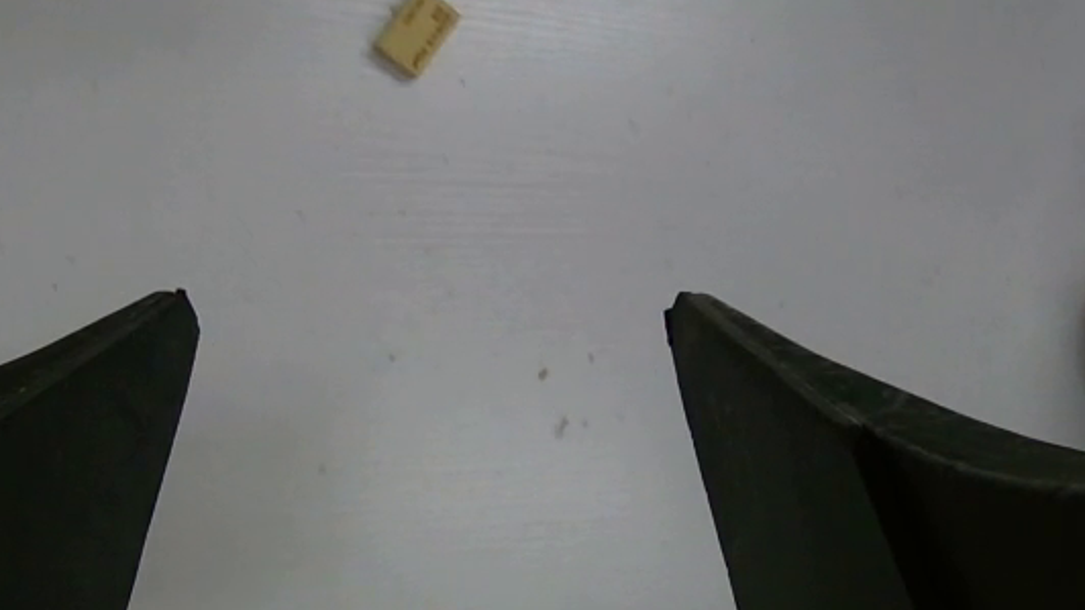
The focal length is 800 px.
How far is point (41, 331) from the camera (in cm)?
30.7
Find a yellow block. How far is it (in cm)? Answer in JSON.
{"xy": [423, 21], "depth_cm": 32.6}
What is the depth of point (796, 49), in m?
0.39
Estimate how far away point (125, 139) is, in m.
0.31
